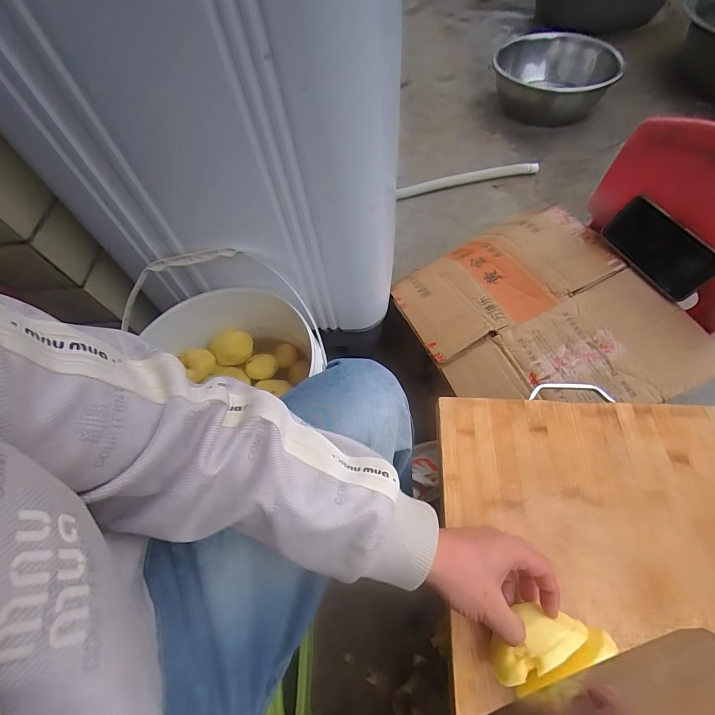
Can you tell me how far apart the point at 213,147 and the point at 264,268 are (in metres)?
0.178

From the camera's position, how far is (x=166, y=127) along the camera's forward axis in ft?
1.686

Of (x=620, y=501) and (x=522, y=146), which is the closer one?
(x=620, y=501)

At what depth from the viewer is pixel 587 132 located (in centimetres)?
125.4

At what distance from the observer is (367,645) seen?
2.085 feet

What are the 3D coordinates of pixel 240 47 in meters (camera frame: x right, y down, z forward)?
(-0.116, -0.307, 0.363)

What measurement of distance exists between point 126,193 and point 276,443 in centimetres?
45.5

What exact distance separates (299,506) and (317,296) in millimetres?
465

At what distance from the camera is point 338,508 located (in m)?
0.280

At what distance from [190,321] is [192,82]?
0.350 m

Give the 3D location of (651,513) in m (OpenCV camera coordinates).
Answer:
(0.311, 0.165, 0.383)

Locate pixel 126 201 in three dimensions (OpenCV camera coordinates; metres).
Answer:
(-0.328, -0.222, 0.524)

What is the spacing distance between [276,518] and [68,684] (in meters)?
0.141

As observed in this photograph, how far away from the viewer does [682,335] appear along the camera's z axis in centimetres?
52.8

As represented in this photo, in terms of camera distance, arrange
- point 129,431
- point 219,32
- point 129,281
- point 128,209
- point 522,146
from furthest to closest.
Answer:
point 522,146
point 129,281
point 128,209
point 219,32
point 129,431

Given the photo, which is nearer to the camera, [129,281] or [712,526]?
[712,526]

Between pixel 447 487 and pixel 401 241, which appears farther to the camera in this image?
pixel 401 241

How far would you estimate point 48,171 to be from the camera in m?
0.506

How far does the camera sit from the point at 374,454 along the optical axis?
332 mm

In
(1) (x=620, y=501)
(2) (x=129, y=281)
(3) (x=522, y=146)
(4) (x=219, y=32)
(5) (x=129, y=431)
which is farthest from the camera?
(3) (x=522, y=146)

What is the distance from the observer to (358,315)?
715 mm

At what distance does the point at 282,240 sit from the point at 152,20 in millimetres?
284

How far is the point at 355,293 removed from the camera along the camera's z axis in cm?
69.1
